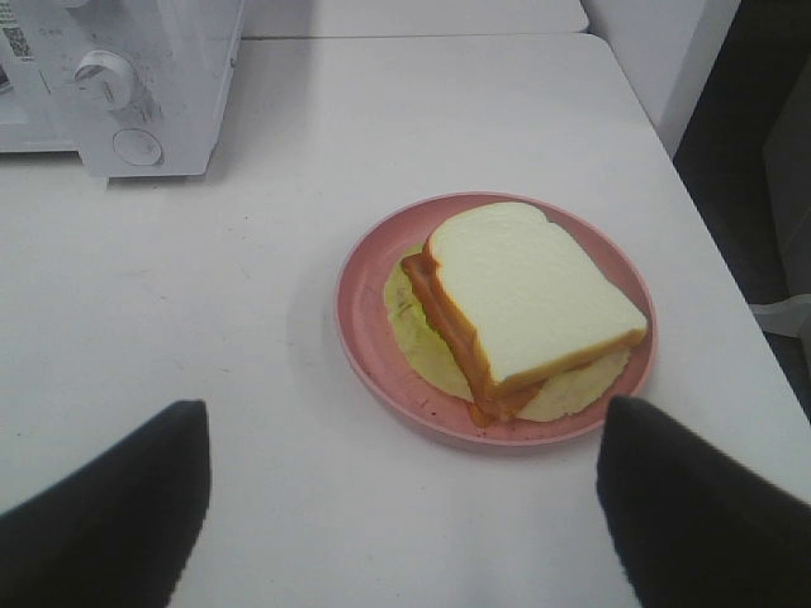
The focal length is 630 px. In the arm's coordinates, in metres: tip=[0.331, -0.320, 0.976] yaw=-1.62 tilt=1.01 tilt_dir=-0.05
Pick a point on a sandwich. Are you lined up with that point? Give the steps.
Sandwich: pixel (521, 305)
Where the gripper would land if lowered straight down: below the picture
Offset right in the picture ≈ 0.078 m
Offset up in the picture ≈ 0.171 m
Picture right, in the arm's axes = (cos(yaw), sin(yaw)) = (cos(-1.62), sin(-1.62)) = (-0.049, -0.999)
Picture up, in the arm's axes = (-sin(yaw), cos(yaw)) = (0.999, -0.049)
Move = offset right × picture right + offset up × picture up = 0.078 × (-0.049, -0.999) + 0.171 × (0.999, -0.049) = (0.167, -0.086) m
Target = tip + move = (0.331, -0.320) + (0.167, -0.086) = (0.498, -0.406) m
Length of the move = √(0.167² + (-0.086)²) = 0.188 m
Lined up (within 0.02 m)? 0.188 ≥ 0.02, so no
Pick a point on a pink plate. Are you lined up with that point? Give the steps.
Pink plate: pixel (361, 318)
Where the gripper would land if lowered straight down: below the picture
Offset right in the picture ≈ -0.021 m
Offset up in the picture ≈ 0.188 m
Picture right, in the arm's axes = (cos(yaw), sin(yaw)) = (cos(-1.62), sin(-1.62)) = (-0.049, -0.999)
Picture up, in the arm's axes = (-sin(yaw), cos(yaw)) = (0.999, -0.049)
Move = offset right × picture right + offset up × picture up = -0.021 × (-0.049, -0.999) + 0.188 × (0.999, -0.049) = (0.189, 0.012) m
Target = tip + move = (0.331, -0.320) + (0.189, 0.012) = (0.520, -0.308) m
Length of the move = √(0.189² + 0.012²) = 0.189 m
Lined up (within 0.02 m)? 0.189 ≥ 0.02, so no
